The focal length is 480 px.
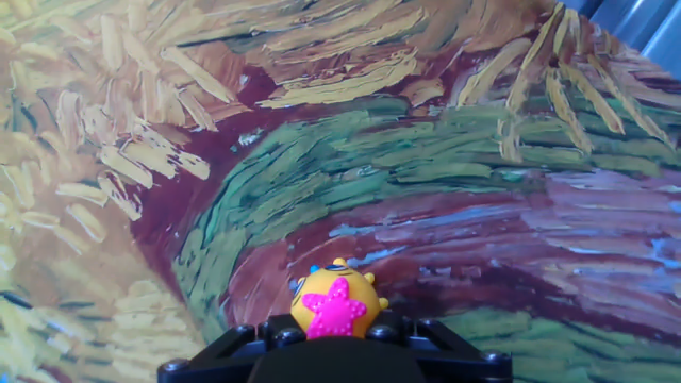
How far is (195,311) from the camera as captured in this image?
12.04 inches

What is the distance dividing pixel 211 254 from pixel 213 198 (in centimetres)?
3.6

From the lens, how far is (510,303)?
0.972ft

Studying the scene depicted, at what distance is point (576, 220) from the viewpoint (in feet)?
0.979

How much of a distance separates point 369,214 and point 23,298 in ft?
0.756

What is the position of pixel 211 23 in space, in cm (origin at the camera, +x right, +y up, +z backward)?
(-8.8, 10.9, -32.1)

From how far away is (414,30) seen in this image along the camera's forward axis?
31.4 cm

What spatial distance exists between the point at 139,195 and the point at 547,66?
27.5cm

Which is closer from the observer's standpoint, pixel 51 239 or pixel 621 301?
pixel 621 301

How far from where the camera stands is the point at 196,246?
309 millimetres

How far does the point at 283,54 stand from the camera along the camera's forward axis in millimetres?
317

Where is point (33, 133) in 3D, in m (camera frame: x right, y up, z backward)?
(-0.207, 0.036, -0.321)

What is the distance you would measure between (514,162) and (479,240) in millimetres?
54

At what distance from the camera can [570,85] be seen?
30.6 cm

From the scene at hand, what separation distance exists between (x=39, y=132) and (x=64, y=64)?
0.159ft

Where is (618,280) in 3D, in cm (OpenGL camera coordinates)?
(16.7, -5.7, -29.4)

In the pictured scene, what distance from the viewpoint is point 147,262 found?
310 millimetres

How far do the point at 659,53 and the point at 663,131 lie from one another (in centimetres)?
5.0

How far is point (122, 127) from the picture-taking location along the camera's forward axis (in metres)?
0.318
